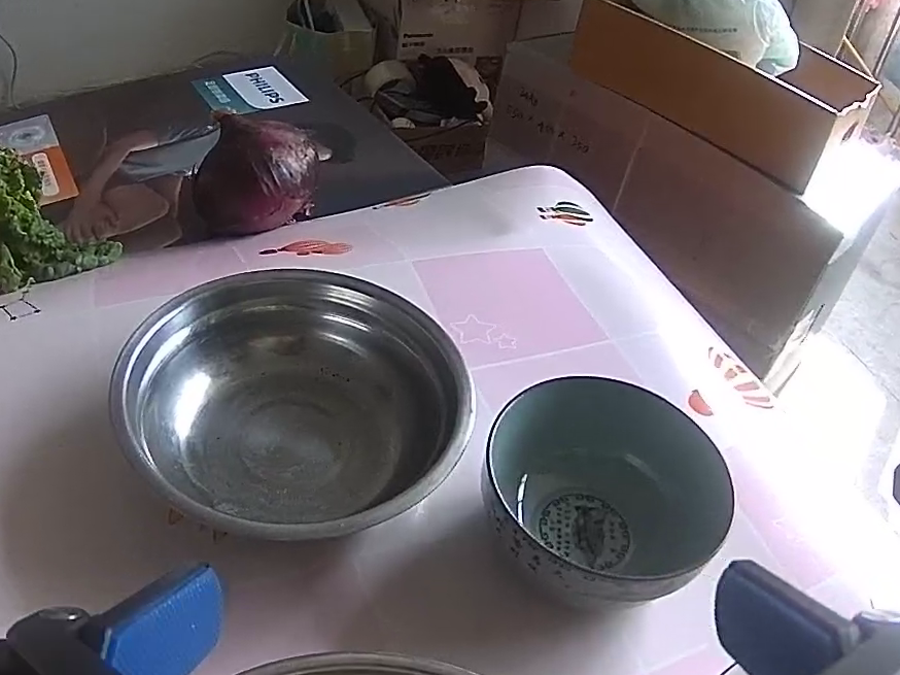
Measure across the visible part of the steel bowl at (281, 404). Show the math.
Physical size ≈ 16.7 cm
Edge pixels: (109, 405), (473, 405)
Apparent size = 473 - 109 = 364 px
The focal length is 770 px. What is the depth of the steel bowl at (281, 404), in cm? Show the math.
Depth = focal length × physical size / apparent size = 770 × 16.7 / 364 = 35.3 cm
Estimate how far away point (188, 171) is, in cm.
63.8
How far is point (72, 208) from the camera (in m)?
0.58
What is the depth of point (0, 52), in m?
1.40
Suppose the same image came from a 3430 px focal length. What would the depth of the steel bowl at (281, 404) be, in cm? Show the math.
Depth = focal length × physical size / apparent size = 3430 × 16.7 / 364 = 157.4 cm
